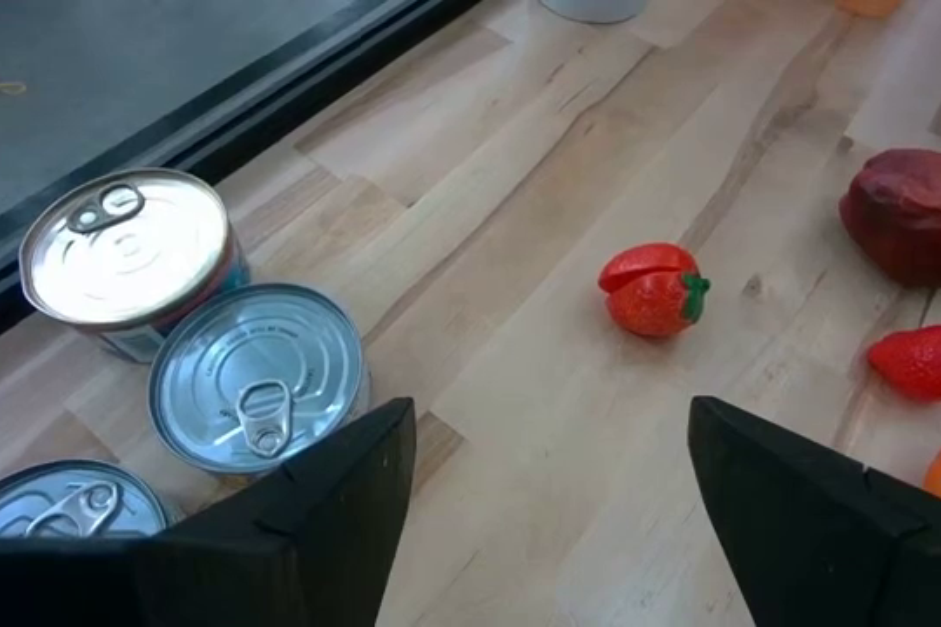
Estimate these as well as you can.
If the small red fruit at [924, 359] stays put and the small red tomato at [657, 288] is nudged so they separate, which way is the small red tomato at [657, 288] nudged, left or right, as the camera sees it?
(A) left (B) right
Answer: A
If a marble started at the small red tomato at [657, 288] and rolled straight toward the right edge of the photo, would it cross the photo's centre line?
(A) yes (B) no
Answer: B
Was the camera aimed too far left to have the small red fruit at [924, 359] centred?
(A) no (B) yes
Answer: B
